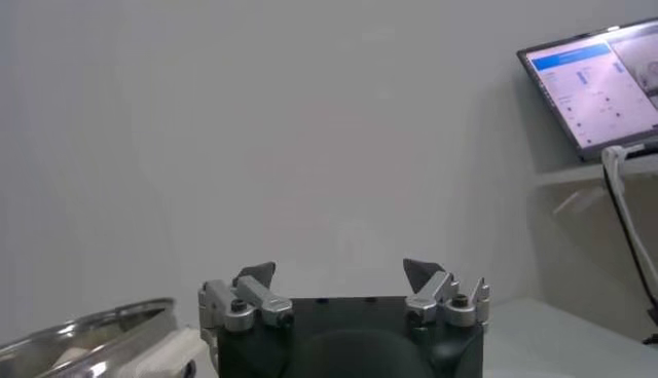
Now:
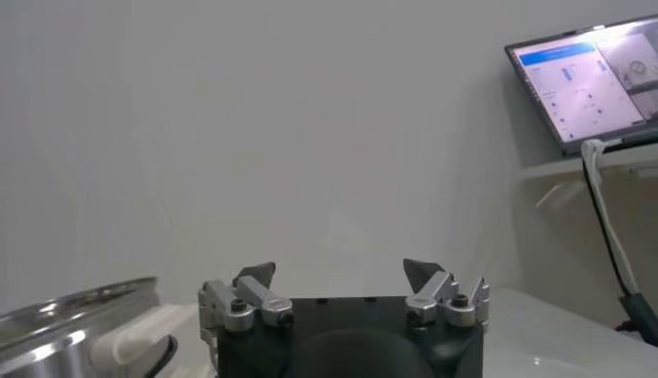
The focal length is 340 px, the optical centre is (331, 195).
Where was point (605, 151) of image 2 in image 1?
[627, 158]
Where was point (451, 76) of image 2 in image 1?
[463, 83]
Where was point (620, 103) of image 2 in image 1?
[639, 105]
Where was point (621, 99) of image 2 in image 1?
[640, 101]
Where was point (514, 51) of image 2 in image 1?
[527, 56]
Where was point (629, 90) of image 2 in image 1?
[648, 92]
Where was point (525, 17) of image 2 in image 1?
[537, 21]
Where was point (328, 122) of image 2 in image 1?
[339, 133]
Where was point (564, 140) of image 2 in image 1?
[582, 145]
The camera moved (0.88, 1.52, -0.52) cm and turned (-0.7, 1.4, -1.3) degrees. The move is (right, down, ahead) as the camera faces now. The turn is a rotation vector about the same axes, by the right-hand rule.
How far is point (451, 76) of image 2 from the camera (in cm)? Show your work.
Match in image 1: (463, 83)
Lens distortion: small
Without the rotation = (463, 83) rotated by (0.7, -1.4, 1.3) degrees = (457, 82)
Shift in x = 457 − 451 = 6 px, too small to triangulate
Depth by eye ≈ 68.8 cm
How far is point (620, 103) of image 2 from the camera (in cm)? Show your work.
Match in image 1: (639, 105)
Lens distortion: small
Without the rotation = (639, 105) rotated by (0.7, -1.4, 1.3) degrees = (627, 109)
Shift in x = 627 − 620 = 7 px, too small to triangulate
Depth by eye ≈ 61.5 cm
